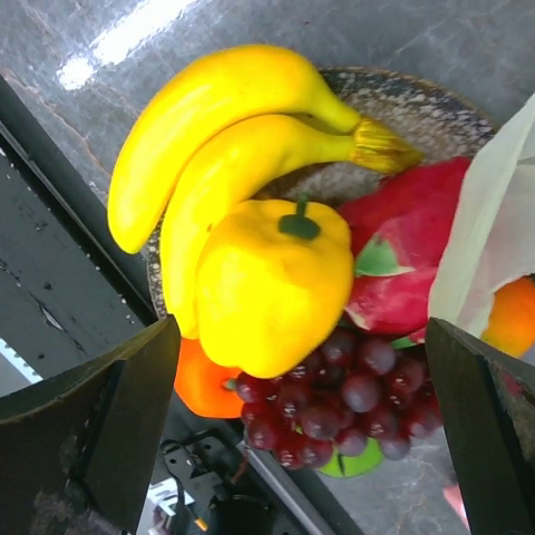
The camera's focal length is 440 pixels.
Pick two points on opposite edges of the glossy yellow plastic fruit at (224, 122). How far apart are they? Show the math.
Physical size ≈ 12.7 cm
Endpoints: (110, 187), (316, 71)
Apparent size = sqrt((316 - 110)^2 + (187 - 71)^2) = 236 px
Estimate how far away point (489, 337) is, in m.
0.271
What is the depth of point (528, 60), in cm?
26.5
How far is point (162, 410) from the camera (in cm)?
13.1
